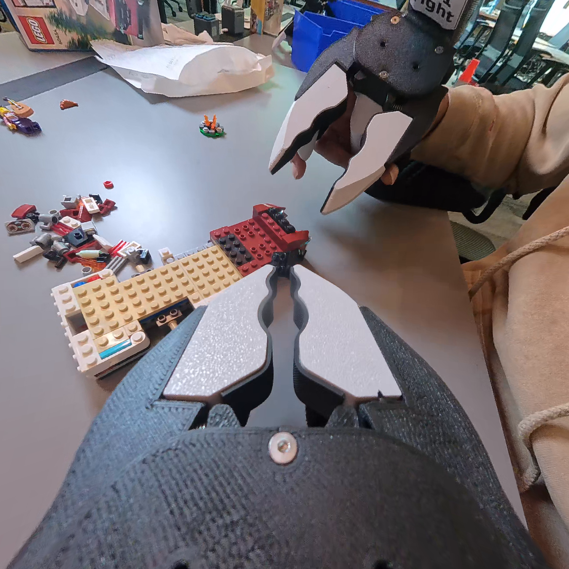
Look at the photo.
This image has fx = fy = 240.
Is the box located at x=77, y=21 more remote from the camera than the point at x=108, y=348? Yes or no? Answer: Yes
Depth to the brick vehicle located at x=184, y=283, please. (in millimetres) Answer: The range from the camera to the brick vehicle located at x=184, y=283 is 169 millimetres.
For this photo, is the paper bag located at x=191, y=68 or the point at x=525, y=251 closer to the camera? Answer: Looking at the paper bag located at x=191, y=68 and the point at x=525, y=251, what sits nearer the lens is the point at x=525, y=251.
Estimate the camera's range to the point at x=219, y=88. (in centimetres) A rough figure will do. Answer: The distance between the lens and the point at x=219, y=88 is 40 centimetres.
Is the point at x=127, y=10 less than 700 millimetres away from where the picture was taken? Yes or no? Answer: Yes
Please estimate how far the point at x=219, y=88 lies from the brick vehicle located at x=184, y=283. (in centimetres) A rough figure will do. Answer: From the point at x=219, y=88 to the brick vehicle located at x=184, y=283 it is 41 centimetres.
